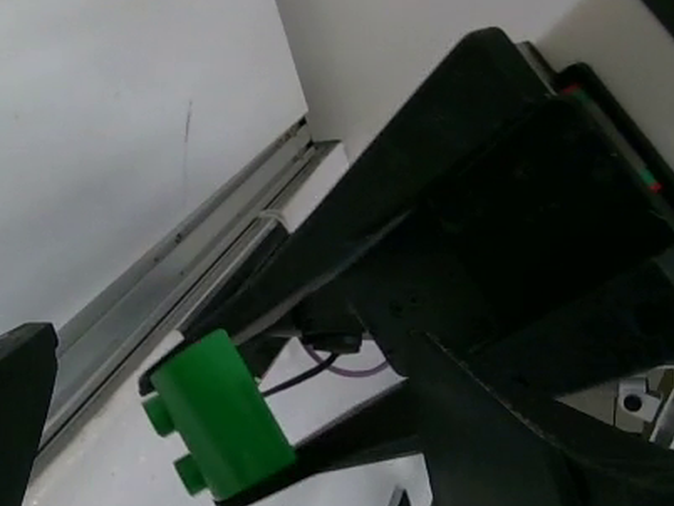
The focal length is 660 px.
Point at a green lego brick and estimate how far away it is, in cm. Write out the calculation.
Pixel: (208, 401)
Endpoints: (175, 356), (250, 487)
Span in pixels = √((250 - 175)² + (487 - 356)²) = 151 px
Actual span ≈ 3.6 cm
Depth = focal length × actual span / span in pixels = 660 × 3.6 / 151 = 15.7 cm
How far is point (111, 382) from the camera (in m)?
0.499
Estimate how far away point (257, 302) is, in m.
0.168
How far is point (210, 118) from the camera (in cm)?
61.6
